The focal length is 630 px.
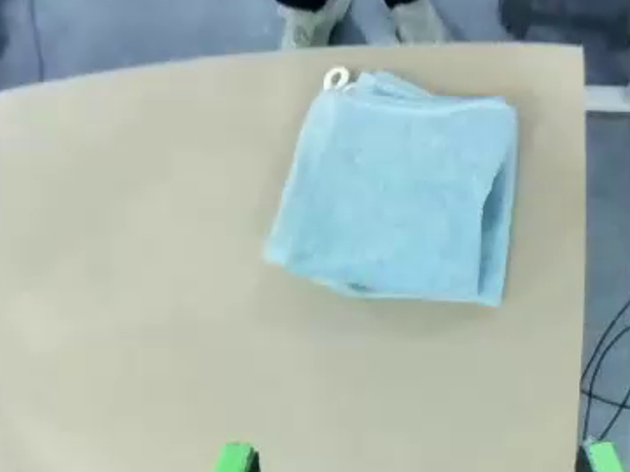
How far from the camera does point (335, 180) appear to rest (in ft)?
1.738

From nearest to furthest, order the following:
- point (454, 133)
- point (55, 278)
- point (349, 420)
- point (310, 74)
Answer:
point (454, 133)
point (349, 420)
point (310, 74)
point (55, 278)

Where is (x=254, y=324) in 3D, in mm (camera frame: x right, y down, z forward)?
(-57, 82, 591)

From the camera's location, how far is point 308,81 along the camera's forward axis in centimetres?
60.4

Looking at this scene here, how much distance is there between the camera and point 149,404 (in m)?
0.616

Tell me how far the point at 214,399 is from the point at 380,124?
0.300 metres

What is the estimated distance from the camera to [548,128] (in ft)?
1.747

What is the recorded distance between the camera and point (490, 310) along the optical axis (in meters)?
0.529

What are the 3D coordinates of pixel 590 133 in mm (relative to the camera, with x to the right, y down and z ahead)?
(626, -248, 1355)

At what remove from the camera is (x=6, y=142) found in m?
0.715

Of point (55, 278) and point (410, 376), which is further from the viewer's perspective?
point (55, 278)

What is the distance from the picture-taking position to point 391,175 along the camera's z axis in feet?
1.730

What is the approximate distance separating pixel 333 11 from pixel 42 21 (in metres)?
1.038

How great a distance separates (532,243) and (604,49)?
3.520 feet

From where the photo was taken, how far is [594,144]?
4.425ft

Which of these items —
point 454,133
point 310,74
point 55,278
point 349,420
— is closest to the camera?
point 454,133

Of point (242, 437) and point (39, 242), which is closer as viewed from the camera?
point (242, 437)

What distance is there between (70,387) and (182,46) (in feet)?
4.152

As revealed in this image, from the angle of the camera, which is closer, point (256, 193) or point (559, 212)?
point (559, 212)

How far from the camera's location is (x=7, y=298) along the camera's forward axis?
0.687 metres

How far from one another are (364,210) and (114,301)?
0.951 feet

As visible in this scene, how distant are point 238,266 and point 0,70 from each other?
5.801ft

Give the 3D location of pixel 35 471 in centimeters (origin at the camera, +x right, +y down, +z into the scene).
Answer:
(-33.2, 26.1, 65.4)
